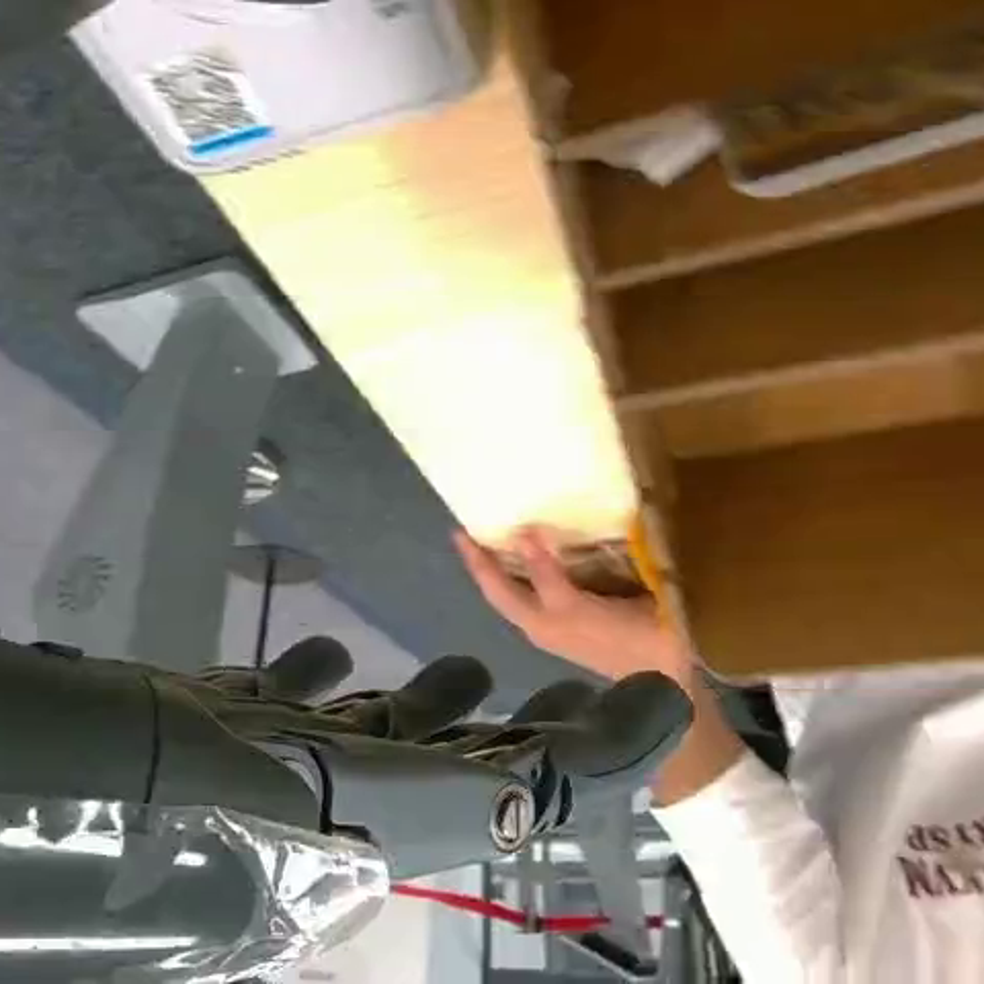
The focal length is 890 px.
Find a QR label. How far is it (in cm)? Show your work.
Location: (199, 87)
Edges: (184, 58), (232, 146)
Span in the image = √((232 − 184)² + (146 − 58)²) = 100 px
Actual span ≈ 2.2 cm
Depth = focal length × actual span ÷ span in the image = 890 × 2.2 ÷ 100 = 19.6 cm
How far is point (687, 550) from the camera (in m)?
0.237
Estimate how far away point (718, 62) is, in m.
0.144
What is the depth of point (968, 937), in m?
0.700
